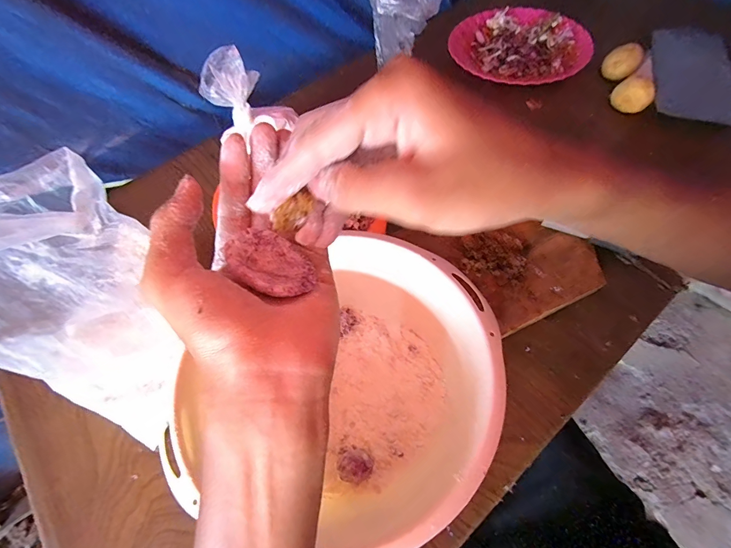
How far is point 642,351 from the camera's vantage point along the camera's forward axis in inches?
42.23

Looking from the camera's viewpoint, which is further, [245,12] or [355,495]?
[245,12]

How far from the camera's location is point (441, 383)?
328 mm

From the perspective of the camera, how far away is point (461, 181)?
0.143 metres

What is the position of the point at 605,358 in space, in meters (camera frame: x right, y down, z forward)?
(0.242, 0.085, 0.353)

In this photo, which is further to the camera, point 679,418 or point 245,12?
point 679,418

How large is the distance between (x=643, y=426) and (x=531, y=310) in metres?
0.952

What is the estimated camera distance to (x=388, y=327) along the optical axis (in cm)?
37.6

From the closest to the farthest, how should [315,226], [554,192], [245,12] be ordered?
[554,192]
[315,226]
[245,12]

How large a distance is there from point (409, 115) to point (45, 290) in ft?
0.891

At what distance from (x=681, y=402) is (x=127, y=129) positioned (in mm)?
1497

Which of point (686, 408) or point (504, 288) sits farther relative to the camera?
point (686, 408)

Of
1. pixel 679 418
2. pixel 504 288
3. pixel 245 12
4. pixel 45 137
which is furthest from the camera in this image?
pixel 679 418

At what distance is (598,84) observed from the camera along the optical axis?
54.9 cm

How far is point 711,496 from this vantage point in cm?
88.9

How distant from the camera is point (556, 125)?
21.61 inches

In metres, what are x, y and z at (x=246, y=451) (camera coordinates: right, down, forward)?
(-0.049, 0.074, 0.146)

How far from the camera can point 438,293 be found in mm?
312

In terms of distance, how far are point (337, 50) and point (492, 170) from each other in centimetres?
79.3

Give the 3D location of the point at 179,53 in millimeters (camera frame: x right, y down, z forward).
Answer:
(-314, -373, 621)

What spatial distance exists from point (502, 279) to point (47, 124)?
2.215ft

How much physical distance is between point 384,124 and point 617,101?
1.783ft

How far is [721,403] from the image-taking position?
39.50 inches
